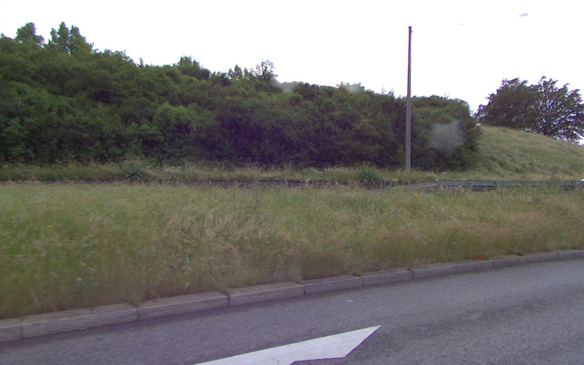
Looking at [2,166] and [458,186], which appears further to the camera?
[2,166]

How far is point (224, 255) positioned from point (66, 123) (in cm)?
1783

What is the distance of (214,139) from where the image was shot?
2494 cm

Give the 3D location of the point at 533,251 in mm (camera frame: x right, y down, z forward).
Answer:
(5131, 1429, 9123)

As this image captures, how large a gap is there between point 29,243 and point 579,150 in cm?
5593

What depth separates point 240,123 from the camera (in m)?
25.6

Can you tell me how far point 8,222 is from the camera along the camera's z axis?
5.63 meters

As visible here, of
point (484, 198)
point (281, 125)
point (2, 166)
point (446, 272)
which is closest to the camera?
point (446, 272)

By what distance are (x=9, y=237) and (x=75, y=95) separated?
20604mm

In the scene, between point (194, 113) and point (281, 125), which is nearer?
point (194, 113)

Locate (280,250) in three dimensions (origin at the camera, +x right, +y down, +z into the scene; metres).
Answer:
(-0.18, 0.98, 6.08)

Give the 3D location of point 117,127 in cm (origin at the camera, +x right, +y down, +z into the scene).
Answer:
(-946, -284, 2130)

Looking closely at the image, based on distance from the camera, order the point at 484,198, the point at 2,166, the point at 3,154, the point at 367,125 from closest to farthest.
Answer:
the point at 484,198 → the point at 2,166 → the point at 3,154 → the point at 367,125

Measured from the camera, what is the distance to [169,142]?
23311 mm

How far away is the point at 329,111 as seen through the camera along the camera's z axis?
29735 mm

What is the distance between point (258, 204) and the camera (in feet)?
27.5

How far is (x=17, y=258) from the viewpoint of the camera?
4481 millimetres

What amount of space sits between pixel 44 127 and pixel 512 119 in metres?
63.4

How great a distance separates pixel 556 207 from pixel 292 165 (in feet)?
54.8

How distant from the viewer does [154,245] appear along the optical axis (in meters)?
5.51

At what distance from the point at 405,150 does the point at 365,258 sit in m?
24.7

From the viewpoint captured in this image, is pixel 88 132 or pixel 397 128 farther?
pixel 397 128

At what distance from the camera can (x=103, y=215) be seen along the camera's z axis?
6.18 meters
